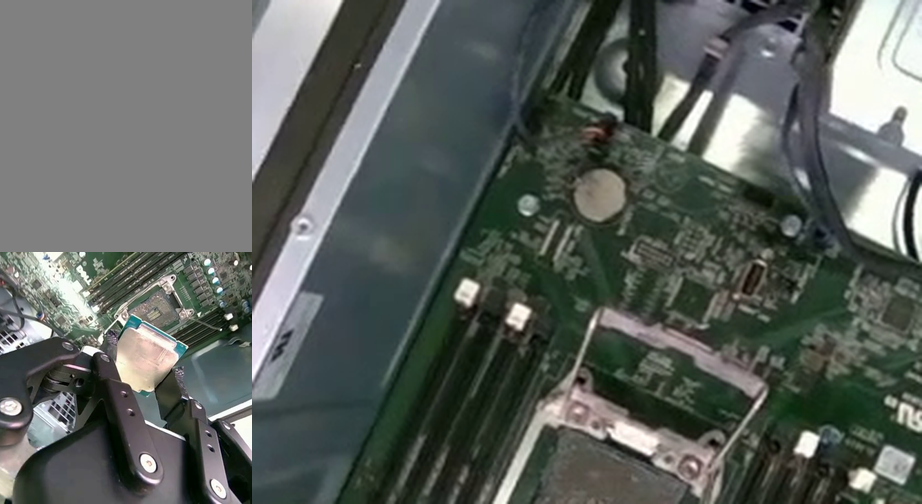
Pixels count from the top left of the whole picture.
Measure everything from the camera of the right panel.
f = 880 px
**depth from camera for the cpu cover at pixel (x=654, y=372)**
about 331 millimeters

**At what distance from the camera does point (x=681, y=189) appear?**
about 341 millimeters

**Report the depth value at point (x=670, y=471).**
about 322 millimeters

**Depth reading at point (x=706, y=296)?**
about 335 millimeters

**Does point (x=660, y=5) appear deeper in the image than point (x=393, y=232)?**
yep

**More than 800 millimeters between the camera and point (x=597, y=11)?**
nope

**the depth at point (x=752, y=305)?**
about 333 millimeters

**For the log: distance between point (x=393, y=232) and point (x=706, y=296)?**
about 124 millimeters

